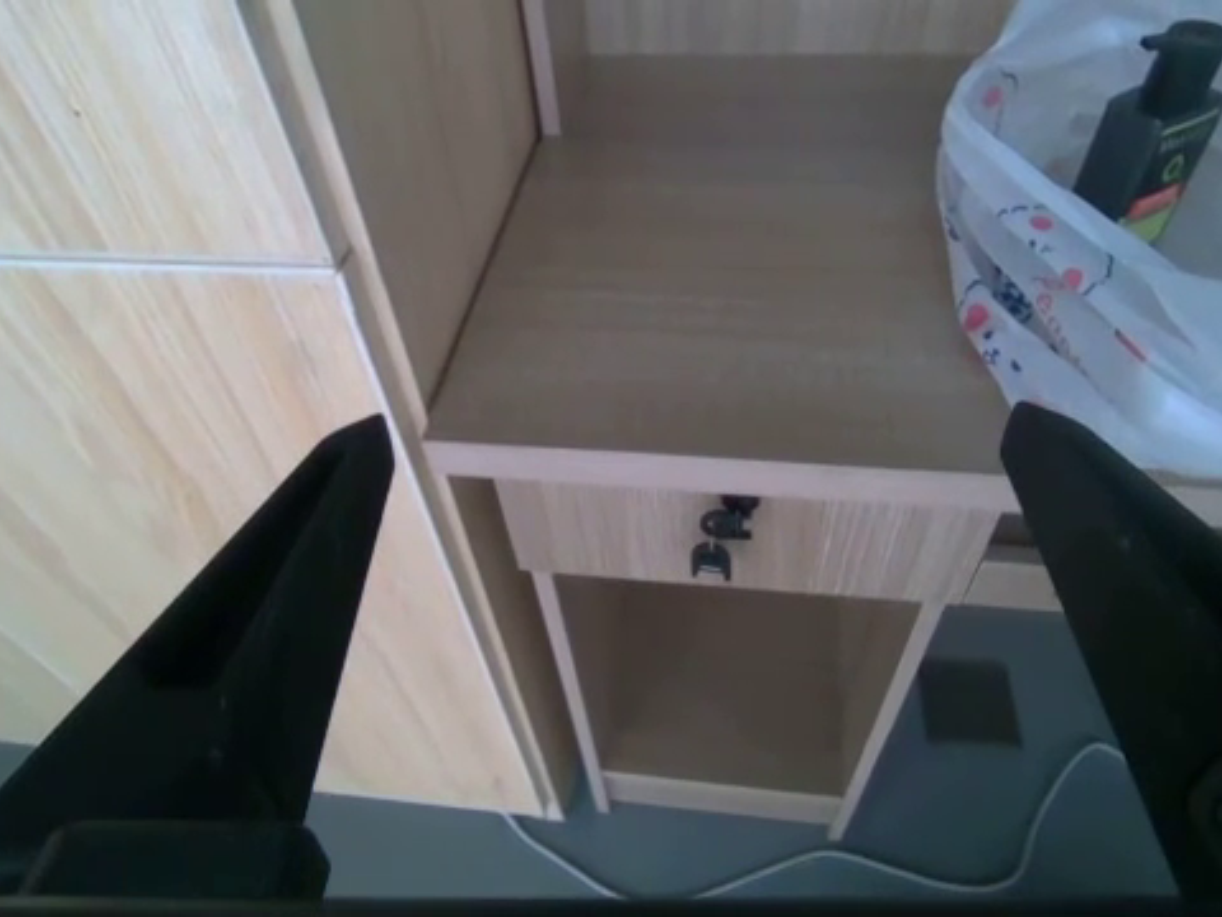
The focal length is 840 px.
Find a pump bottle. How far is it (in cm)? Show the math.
Pixel: (1146, 141)
Edges: (1113, 97), (1206, 144)
Size in pixels = √((1206 − 1113)² + (144 − 97)²) = 104 px
True size ≈ 5.7 cm
Depth = focal length × true size ÷ size in pixels = 840 × 5.7 ÷ 104 = 46.0 cm
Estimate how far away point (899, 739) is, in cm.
101.4
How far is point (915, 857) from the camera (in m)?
0.941
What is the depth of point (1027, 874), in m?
0.928
